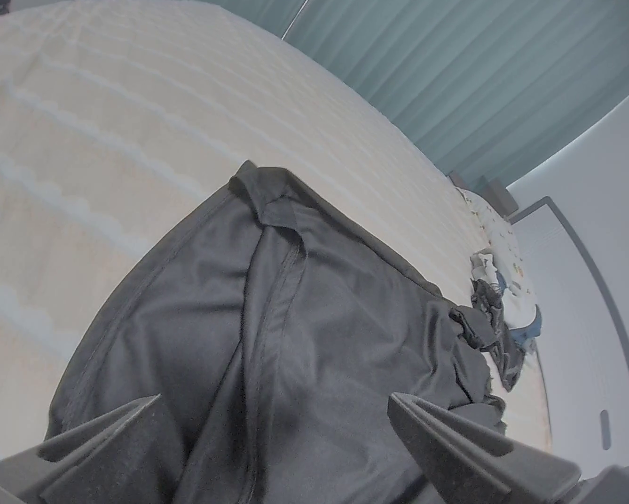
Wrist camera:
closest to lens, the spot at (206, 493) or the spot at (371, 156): the spot at (206, 493)
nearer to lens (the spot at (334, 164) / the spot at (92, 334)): the spot at (92, 334)
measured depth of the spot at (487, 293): 19.7 in
